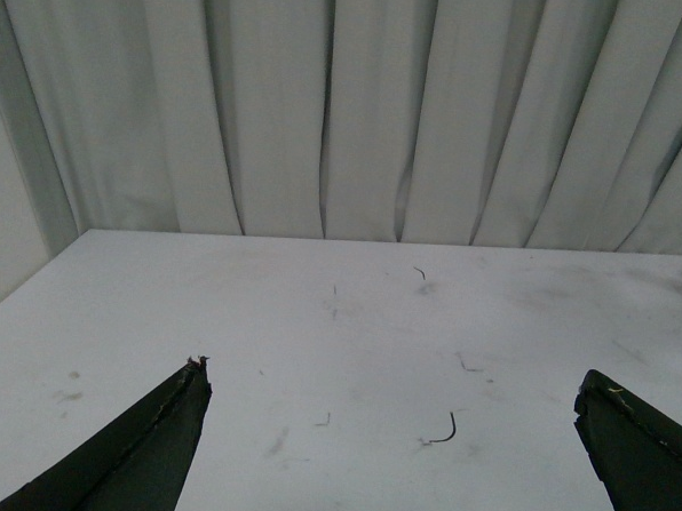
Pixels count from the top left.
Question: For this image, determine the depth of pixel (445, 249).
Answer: 68.7 cm

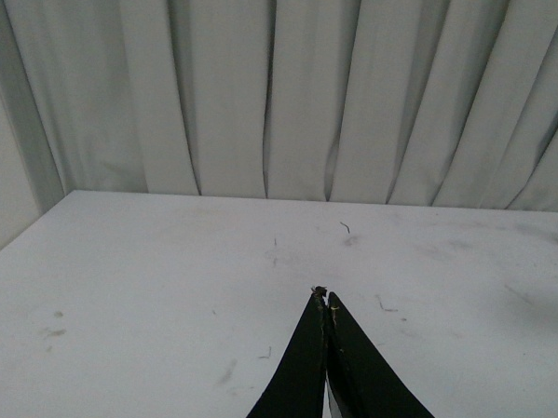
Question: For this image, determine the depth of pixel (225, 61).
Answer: 53.8 cm

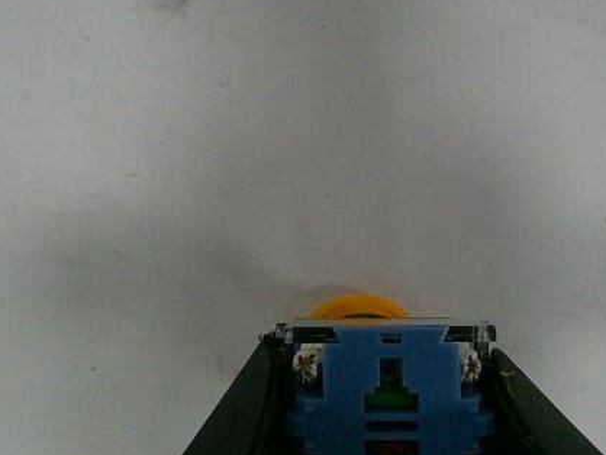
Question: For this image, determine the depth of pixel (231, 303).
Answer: 16.6 cm

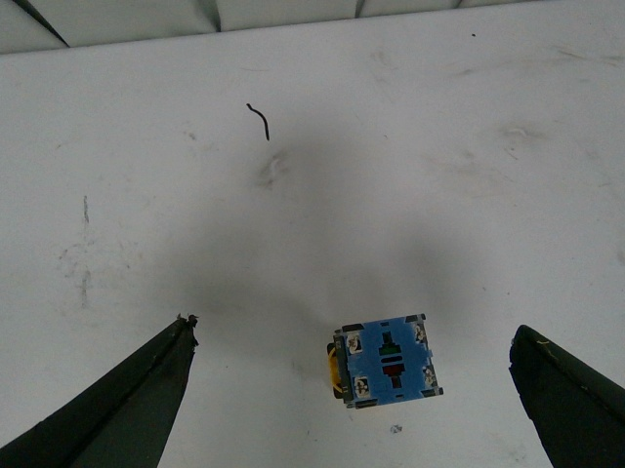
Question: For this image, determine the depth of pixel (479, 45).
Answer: 29.8 cm

